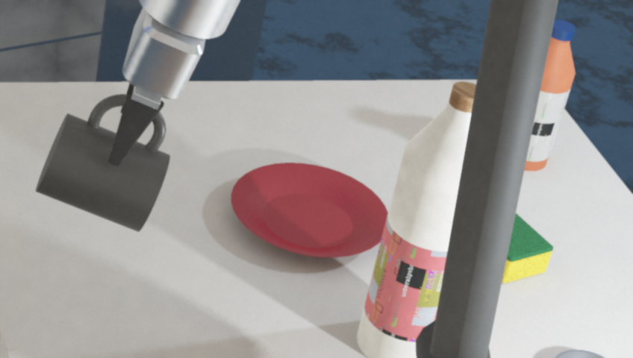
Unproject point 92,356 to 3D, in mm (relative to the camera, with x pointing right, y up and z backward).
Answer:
(-218, -173, -1519)

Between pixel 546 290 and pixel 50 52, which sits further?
pixel 50 52

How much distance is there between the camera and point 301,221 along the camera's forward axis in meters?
1.767

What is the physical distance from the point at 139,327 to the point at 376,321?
23.9cm

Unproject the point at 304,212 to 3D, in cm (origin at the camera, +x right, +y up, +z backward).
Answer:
(-1.4, -3.9, -178.3)

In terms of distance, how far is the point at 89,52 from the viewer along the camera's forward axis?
10.829 feet

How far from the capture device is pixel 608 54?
3994 mm

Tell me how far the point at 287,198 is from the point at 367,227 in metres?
0.103

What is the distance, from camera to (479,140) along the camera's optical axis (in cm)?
125.5

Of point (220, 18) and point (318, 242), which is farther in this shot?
point (318, 242)

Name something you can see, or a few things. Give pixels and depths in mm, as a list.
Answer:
- plate (309, 209): 1790 mm

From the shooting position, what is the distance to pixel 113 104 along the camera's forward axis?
4.144ft

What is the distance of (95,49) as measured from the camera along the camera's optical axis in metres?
3.277

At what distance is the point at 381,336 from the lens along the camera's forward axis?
157.2 centimetres

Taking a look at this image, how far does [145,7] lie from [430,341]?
432 millimetres

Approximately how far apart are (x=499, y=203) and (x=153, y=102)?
0.986ft

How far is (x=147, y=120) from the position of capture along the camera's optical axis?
120.1 cm

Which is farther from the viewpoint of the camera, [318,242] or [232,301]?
[318,242]
